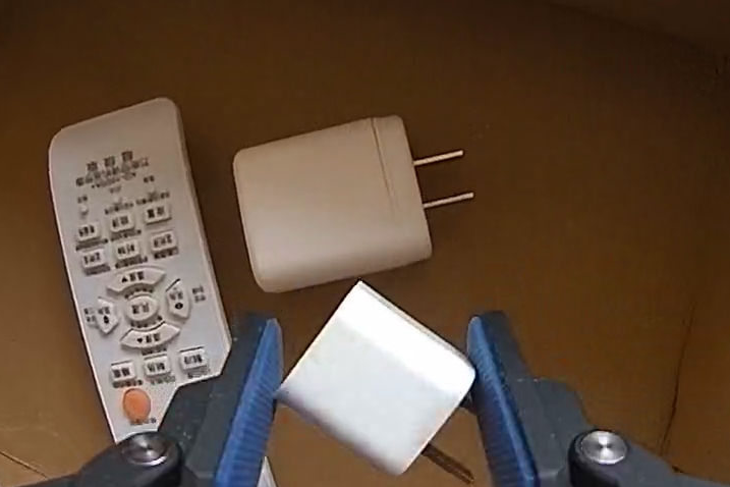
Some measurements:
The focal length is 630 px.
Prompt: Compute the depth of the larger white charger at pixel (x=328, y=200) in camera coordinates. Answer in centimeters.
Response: 17.3 cm.

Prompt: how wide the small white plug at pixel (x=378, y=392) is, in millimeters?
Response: 28 mm.

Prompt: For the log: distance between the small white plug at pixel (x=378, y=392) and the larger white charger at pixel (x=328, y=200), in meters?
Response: 0.075 m.

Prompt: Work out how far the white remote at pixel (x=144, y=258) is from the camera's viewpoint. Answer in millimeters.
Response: 177 mm.

